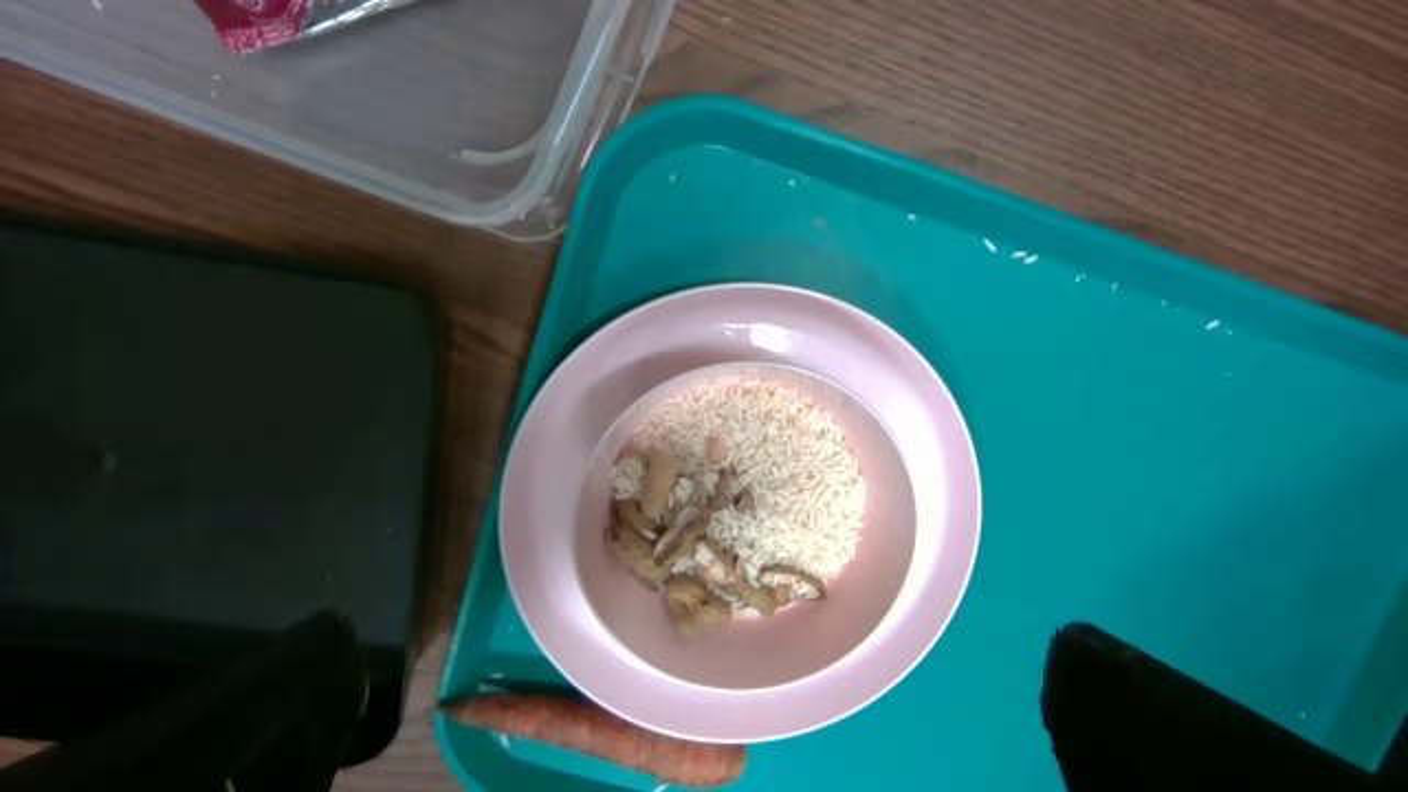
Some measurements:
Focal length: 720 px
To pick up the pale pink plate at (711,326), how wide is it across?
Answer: 18.6 cm
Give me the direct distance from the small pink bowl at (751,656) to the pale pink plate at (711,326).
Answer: 12.7 cm
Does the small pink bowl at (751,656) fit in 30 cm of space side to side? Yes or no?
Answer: yes
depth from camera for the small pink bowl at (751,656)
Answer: 27.4 cm
